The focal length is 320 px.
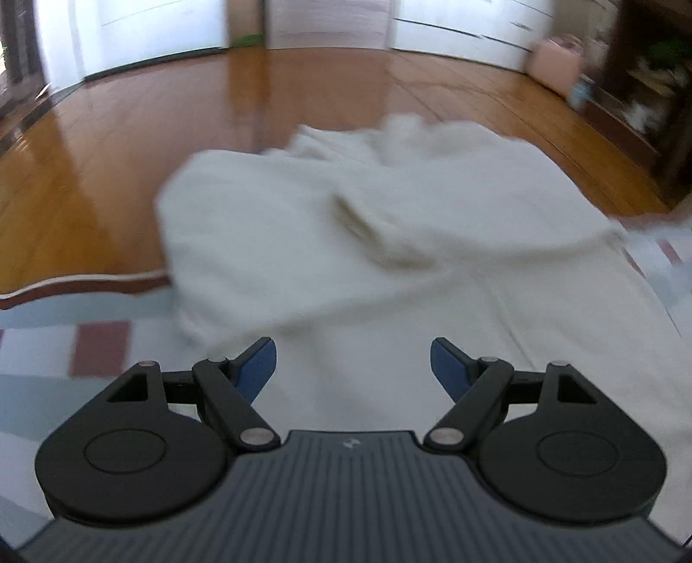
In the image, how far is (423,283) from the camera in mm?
295

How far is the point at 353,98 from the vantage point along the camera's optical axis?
0.670 metres

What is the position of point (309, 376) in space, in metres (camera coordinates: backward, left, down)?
(-0.232, 0.031, 0.069)

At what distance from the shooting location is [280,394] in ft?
0.728

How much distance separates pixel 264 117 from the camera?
1.906 ft

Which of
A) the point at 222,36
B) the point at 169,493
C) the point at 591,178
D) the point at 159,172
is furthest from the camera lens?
the point at 222,36

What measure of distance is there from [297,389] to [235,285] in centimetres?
10.2

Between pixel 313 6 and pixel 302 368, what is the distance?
1138 millimetres

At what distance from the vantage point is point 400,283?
292 millimetres

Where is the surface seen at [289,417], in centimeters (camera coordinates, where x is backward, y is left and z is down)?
(-21.3, 4.4, 9.5)

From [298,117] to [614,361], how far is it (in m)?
0.660

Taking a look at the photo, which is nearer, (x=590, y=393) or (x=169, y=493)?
(x=169, y=493)

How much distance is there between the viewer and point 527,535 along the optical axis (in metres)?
0.036

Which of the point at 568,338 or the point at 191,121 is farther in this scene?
the point at 191,121

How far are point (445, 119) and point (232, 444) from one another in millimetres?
750

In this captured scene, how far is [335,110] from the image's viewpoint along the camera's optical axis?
0.619 metres

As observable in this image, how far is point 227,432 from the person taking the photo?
2.57 inches

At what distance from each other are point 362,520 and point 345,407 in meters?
0.186

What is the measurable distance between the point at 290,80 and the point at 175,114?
324mm

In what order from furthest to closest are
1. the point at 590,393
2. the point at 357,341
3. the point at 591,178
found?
the point at 591,178
the point at 357,341
the point at 590,393

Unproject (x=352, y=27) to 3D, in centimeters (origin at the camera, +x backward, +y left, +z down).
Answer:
(-87.5, -0.2, -89.4)

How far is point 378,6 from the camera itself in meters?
0.812
